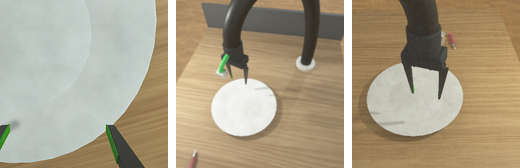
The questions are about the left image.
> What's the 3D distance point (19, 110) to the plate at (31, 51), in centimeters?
6.5 centimeters
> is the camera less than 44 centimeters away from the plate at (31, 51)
yes
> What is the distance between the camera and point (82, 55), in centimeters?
19.2 centimeters
